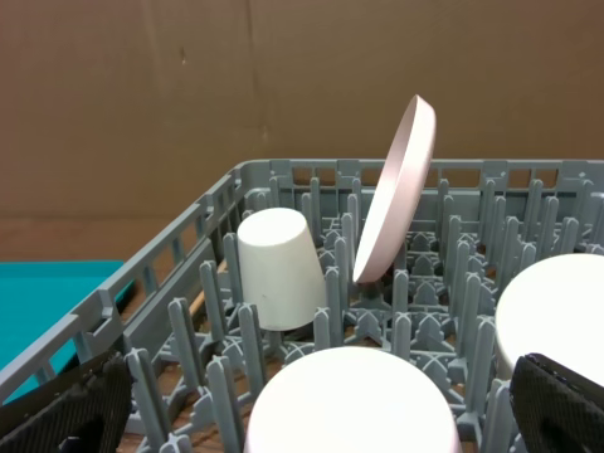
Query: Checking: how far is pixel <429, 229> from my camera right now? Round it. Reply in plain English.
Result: Depth: 52 cm.
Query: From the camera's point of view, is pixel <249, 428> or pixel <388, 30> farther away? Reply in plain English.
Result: Probably pixel <388, 30>.
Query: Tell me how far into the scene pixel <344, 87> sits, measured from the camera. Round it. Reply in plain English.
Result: The camera is 55 cm from pixel <344, 87>.
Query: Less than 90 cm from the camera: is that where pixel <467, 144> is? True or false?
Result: True
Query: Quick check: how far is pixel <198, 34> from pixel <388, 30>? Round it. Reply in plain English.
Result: Just about 25 cm.
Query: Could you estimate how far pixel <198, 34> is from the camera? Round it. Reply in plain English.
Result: Pixel <198, 34> sits about 55 cm away.
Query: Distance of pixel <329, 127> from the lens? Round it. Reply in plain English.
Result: Roughly 58 cm from the viewpoint.
